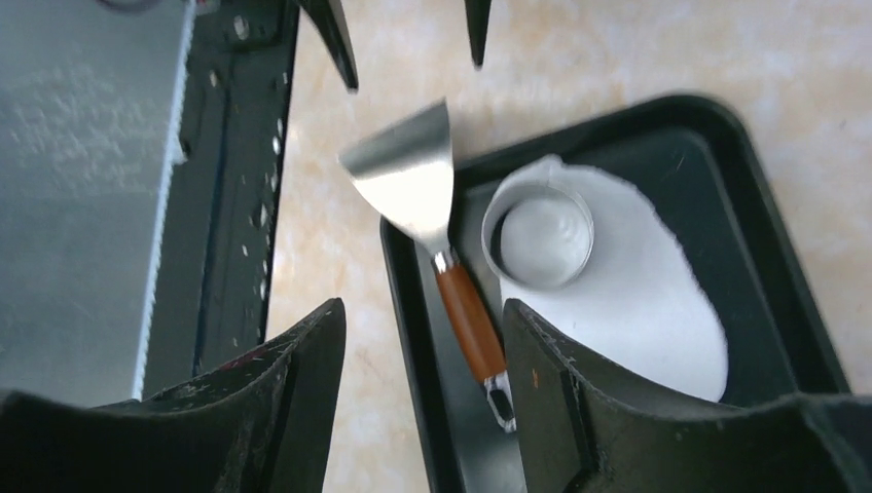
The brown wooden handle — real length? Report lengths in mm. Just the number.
75
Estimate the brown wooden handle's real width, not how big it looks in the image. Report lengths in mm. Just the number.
25
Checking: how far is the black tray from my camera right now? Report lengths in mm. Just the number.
294
